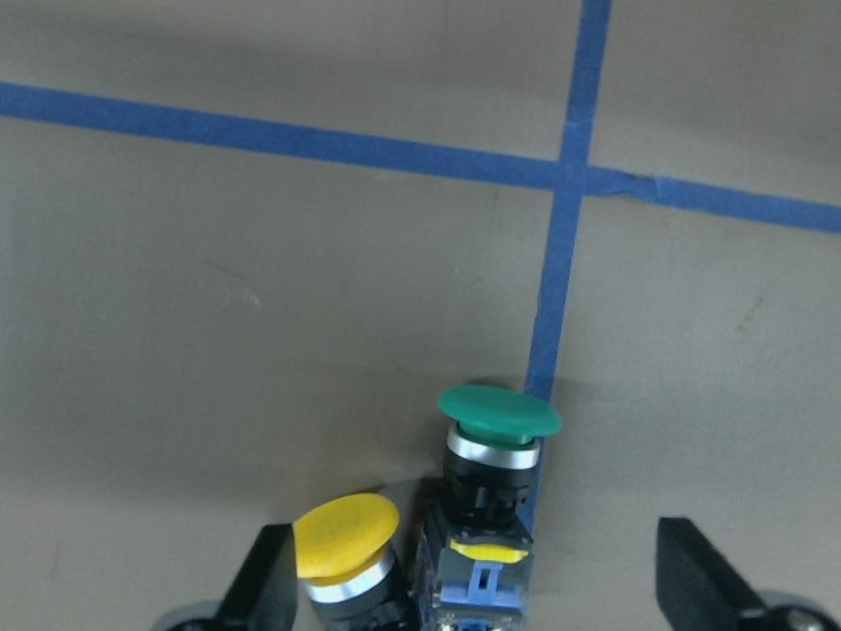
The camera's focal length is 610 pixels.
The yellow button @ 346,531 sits 42mm from the gripper's fingertips.
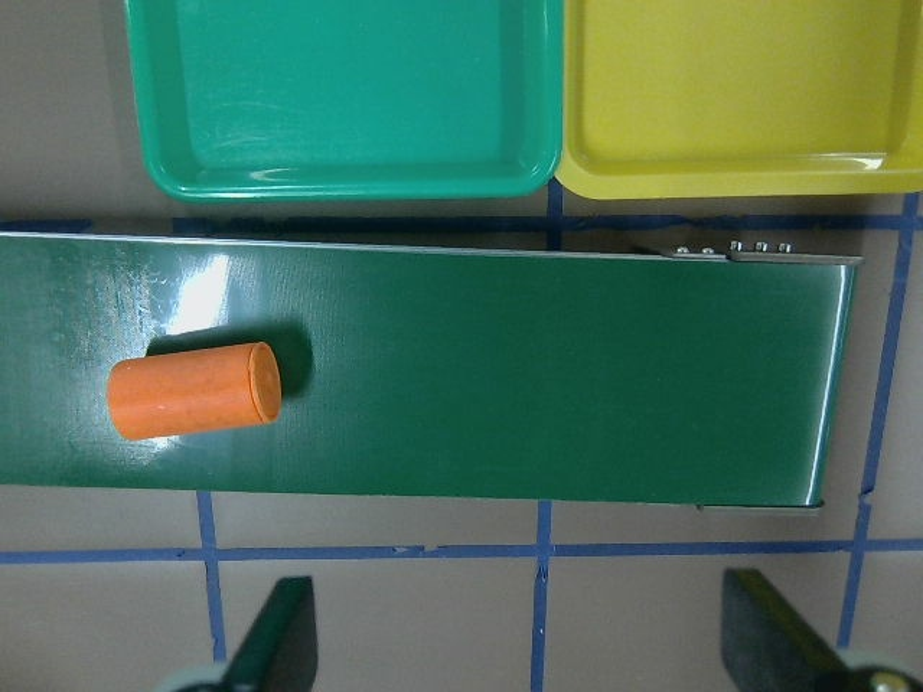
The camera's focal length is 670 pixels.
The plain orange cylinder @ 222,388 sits 245mm from the gripper's fingertips.
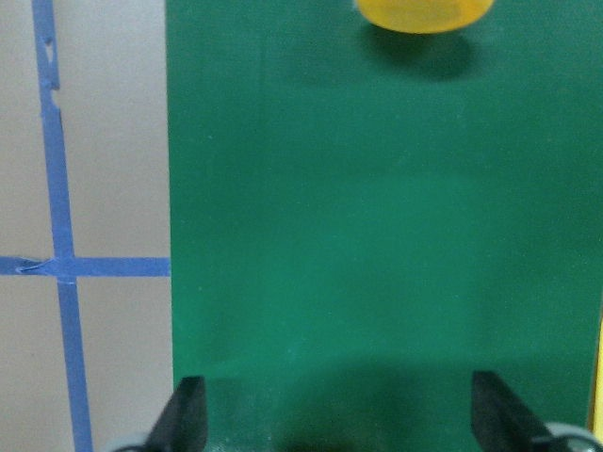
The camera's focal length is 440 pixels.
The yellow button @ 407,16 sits 126mm from the gripper's fingertips.
